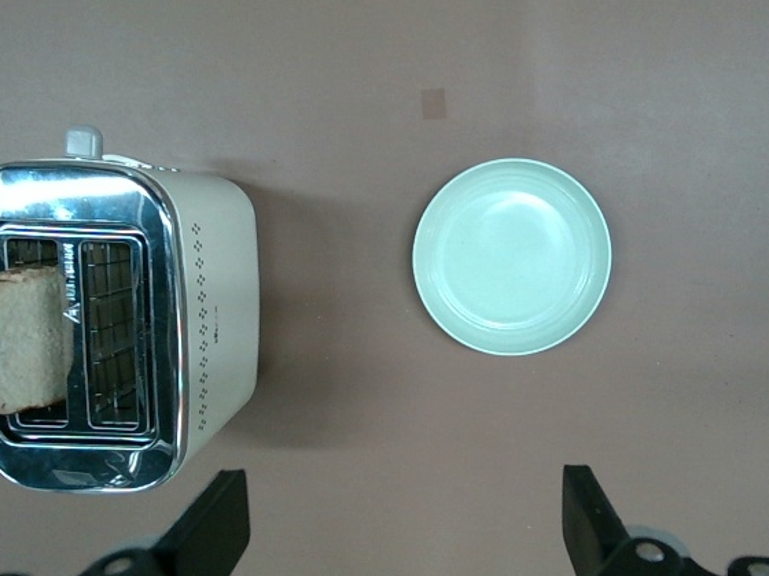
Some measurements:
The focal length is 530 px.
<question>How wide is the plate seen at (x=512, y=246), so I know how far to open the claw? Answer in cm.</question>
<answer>To fit around the plate seen at (x=512, y=246), the fingers should spread 20.0 cm.</answer>
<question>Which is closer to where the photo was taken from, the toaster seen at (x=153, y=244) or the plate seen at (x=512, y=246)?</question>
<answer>Of the toaster seen at (x=153, y=244) and the plate seen at (x=512, y=246), the shallower in depth is the toaster.</answer>
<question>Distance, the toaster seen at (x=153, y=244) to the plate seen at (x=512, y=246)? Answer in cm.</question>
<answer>The vector from the toaster seen at (x=153, y=244) to the plate seen at (x=512, y=246) has a length of 32.6 cm.</answer>
